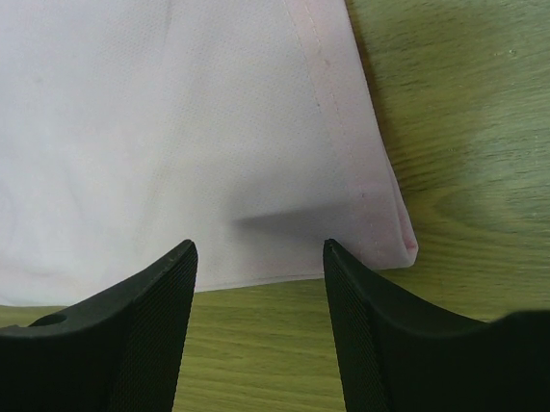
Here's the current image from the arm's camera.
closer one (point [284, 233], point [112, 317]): point [112, 317]
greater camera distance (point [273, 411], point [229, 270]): point [273, 411]
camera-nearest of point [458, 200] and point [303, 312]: point [458, 200]
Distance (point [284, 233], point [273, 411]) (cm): 10.9
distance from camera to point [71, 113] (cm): 17.5
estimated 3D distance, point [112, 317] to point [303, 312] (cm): 10.6
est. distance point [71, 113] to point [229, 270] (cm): 10.4
